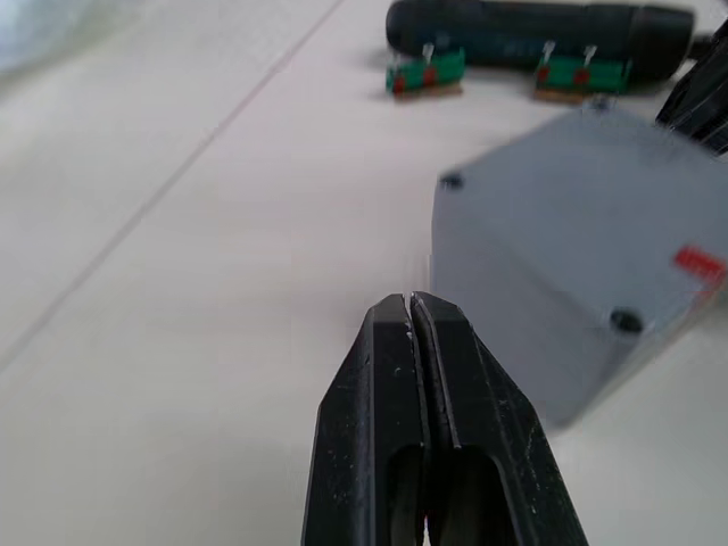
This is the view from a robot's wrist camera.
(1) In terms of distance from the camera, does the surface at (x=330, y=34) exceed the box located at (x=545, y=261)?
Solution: yes
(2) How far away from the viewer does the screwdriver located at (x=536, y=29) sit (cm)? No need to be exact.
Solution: about 25 cm
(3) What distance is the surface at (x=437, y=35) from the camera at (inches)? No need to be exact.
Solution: about 10 in
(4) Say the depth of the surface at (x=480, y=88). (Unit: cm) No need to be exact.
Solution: about 26 cm
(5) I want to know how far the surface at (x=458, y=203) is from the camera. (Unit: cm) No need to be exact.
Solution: about 13 cm
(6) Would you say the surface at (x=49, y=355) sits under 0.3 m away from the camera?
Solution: yes
